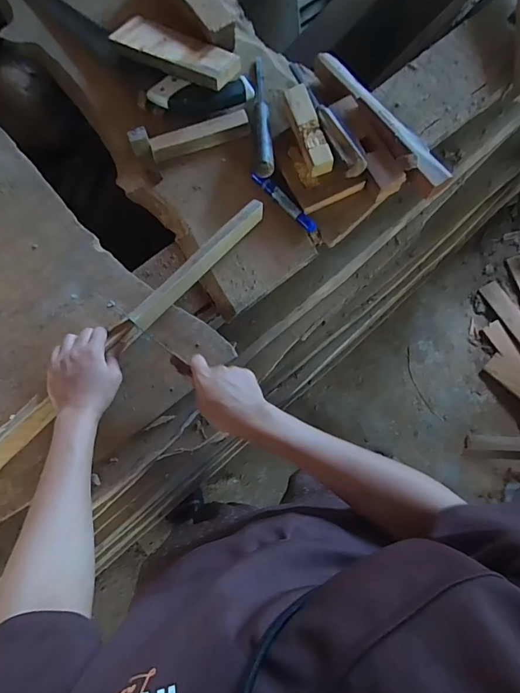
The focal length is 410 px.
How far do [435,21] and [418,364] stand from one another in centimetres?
98.4

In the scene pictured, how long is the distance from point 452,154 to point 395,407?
85.7 cm

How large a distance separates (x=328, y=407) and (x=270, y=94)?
991 mm

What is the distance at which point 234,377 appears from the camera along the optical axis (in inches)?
20.01

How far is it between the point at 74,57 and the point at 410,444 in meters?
1.37

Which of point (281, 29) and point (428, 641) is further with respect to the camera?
point (281, 29)

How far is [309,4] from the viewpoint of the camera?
42.07 inches

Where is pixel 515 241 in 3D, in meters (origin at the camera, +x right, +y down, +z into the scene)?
(1.011, -0.413, 1.640)

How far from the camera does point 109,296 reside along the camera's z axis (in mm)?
617

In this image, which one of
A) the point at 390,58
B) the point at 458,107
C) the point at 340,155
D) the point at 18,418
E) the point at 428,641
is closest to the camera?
the point at 428,641

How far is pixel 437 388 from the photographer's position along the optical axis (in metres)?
1.46

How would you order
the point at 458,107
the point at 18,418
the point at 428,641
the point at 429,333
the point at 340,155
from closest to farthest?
the point at 428,641, the point at 18,418, the point at 340,155, the point at 458,107, the point at 429,333

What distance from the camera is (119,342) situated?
0.56 metres

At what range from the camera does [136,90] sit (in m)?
0.69

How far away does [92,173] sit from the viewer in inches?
35.02

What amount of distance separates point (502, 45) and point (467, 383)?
40.63 inches

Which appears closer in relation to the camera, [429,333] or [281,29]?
[281,29]

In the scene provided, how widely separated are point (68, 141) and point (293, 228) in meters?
0.53

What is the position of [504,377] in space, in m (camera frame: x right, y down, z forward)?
(0.866, 0.111, 1.456)

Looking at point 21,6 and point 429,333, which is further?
point 429,333

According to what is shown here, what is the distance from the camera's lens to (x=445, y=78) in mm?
721

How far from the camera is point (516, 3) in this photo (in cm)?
74.8

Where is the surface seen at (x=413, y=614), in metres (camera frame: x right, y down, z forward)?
(0.077, 0.136, 0.204)
